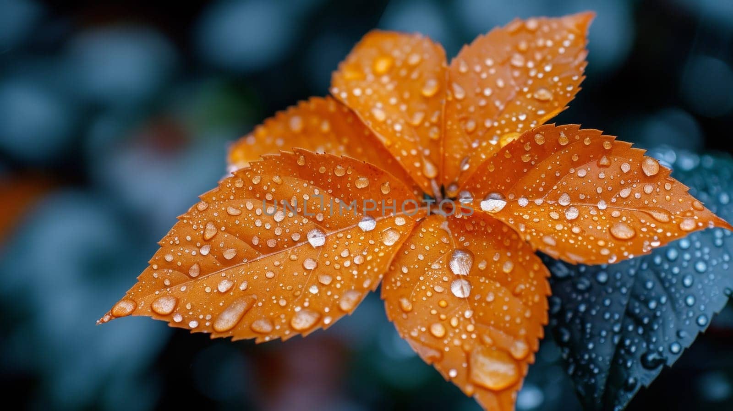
(1) Tell me the distance from the viewpoint to the orange leaf near (x=273, y=250). In inches, please. Return JSON.
Solution: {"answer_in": 3.6}
(2) How far is it from the orange leaf near (x=273, y=250) over to pixel (x=219, y=209) (inches)? Return JSON.
Solution: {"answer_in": 0.5}
(3) What's the spatial distance between the small water bead near (x=493, y=369) and pixel (x=267, y=197) (inches)? Return JSON.
Solution: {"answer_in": 2.0}
